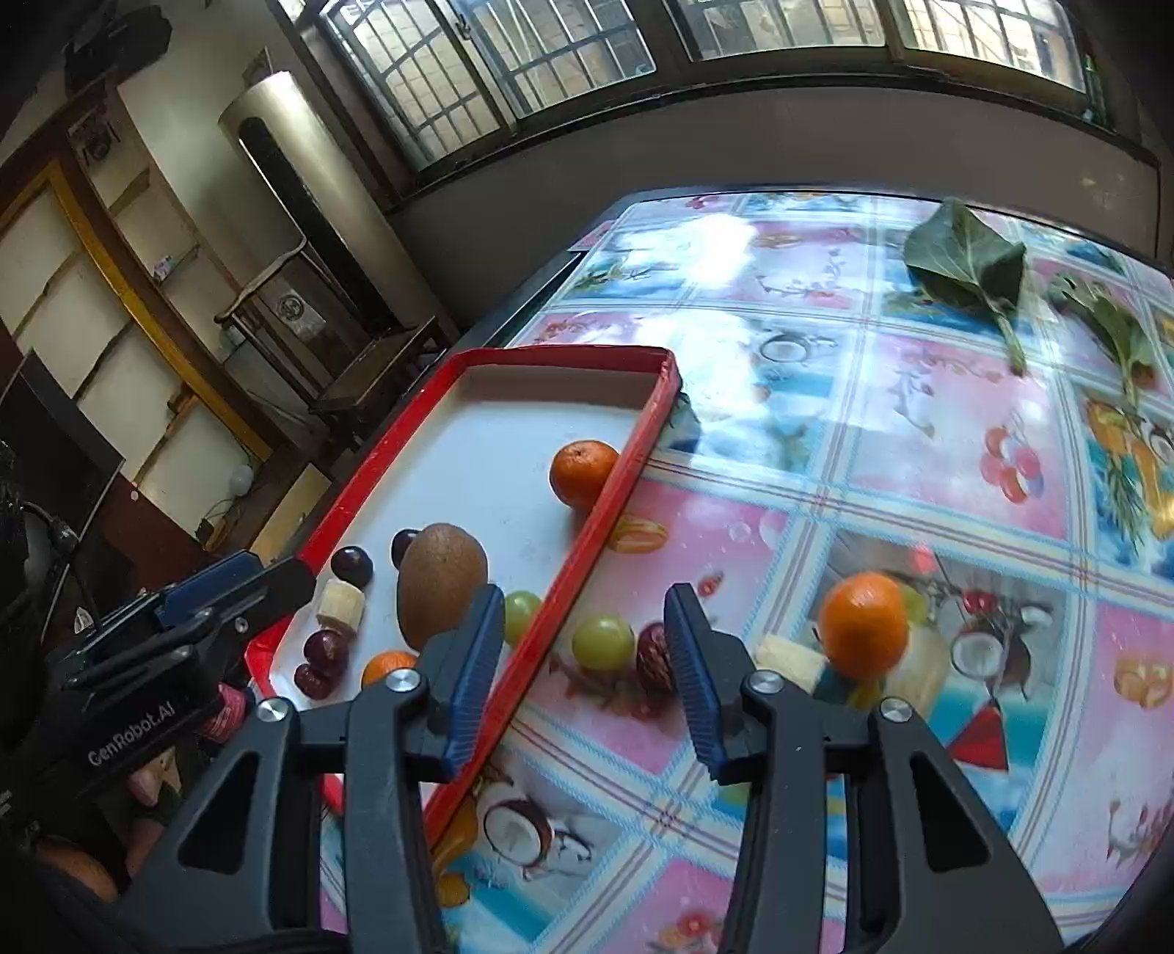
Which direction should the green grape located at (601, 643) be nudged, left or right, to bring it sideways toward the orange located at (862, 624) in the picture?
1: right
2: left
1: right

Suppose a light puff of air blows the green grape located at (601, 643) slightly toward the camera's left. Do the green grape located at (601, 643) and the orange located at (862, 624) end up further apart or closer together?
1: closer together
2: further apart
2: further apart

